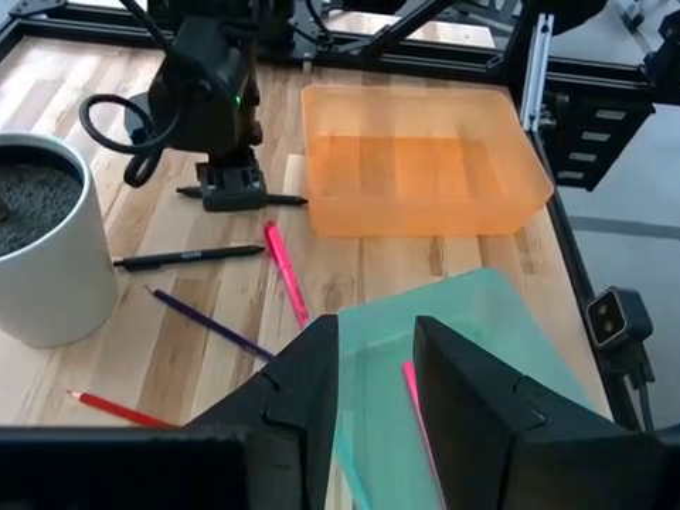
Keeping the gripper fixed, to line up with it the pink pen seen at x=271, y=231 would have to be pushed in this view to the right.
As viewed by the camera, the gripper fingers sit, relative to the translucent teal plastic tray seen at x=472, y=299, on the left.
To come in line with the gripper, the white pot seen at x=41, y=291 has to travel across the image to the right.
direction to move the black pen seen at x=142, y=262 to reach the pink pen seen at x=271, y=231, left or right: right
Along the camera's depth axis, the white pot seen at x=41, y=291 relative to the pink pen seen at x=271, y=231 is closer.
